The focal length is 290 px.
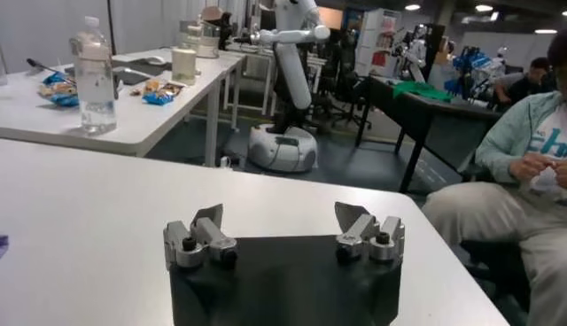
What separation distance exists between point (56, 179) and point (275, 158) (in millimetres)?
1793

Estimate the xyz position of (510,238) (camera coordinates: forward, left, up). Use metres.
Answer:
(1.103, -0.850, -0.275)

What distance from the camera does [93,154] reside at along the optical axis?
22.41 inches

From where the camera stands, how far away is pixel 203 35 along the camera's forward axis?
2031 millimetres

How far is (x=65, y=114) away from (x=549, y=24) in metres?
9.387

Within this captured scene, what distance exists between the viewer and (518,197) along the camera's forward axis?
1.130 m

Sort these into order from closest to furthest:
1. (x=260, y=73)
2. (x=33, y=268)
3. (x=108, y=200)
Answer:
1. (x=33, y=268)
2. (x=108, y=200)
3. (x=260, y=73)

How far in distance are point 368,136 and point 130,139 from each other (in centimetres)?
323.8

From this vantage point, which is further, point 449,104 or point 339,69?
point 339,69

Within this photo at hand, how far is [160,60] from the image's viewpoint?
155.8cm

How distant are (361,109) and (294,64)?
212.3 cm

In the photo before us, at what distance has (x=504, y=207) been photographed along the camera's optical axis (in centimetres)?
109.3

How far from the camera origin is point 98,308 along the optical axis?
0.966 feet

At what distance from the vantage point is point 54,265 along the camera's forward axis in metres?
0.331

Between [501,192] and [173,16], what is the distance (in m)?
4.403

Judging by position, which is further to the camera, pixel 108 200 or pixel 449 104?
pixel 449 104

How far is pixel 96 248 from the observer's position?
0.363 m

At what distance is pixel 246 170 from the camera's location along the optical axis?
2.326 meters

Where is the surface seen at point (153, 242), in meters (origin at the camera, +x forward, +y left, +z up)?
(0.389, 0.177, -0.101)

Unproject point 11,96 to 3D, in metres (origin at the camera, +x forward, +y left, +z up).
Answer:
(0.789, 0.746, 0.190)

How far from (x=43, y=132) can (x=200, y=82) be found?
0.791m

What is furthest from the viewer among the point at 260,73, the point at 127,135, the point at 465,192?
the point at 260,73

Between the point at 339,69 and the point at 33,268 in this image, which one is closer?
the point at 33,268
